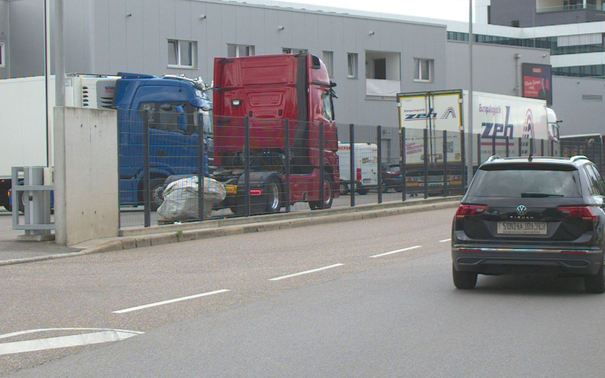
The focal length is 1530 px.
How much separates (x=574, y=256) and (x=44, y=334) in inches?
254

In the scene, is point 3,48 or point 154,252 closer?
point 154,252

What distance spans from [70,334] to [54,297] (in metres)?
3.22

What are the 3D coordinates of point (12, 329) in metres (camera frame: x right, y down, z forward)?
(-2.60, 1.25, 13.64)

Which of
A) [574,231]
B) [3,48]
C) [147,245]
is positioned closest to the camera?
[574,231]

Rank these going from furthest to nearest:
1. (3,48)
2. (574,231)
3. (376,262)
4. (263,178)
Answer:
(3,48), (263,178), (376,262), (574,231)

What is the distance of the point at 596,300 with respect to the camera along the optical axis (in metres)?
17.5

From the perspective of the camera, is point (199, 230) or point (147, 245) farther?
point (199, 230)

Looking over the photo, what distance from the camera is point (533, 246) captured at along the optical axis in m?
17.2

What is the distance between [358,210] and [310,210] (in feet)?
10.8

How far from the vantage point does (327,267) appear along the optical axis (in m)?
21.8

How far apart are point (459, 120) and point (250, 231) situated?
2925 centimetres

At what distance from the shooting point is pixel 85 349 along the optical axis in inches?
493

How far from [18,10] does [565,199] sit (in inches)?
2360

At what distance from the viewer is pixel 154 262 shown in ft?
72.4

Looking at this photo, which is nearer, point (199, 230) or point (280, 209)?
point (199, 230)

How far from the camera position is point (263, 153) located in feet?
105

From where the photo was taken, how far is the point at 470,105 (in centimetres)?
5749

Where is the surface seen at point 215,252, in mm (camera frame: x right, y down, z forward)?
(-1386, 999, 24232)

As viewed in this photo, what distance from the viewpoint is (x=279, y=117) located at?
123 ft

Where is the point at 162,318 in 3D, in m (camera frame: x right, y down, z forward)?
(-1.37, 1.26, 14.89)

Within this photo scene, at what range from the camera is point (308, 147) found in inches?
1471

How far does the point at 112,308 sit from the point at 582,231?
5338 mm
